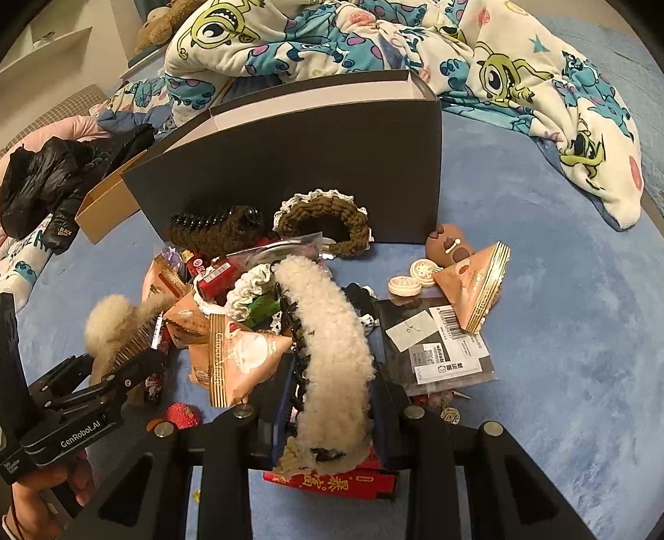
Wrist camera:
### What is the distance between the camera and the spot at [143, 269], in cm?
28.5 centimetres.

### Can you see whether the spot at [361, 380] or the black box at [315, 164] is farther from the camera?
The black box at [315, 164].

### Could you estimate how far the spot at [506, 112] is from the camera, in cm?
40.9 centimetres.

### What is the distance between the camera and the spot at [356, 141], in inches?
6.3 inches.

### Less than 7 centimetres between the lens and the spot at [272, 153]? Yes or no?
No.

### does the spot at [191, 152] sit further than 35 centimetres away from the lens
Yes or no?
No.

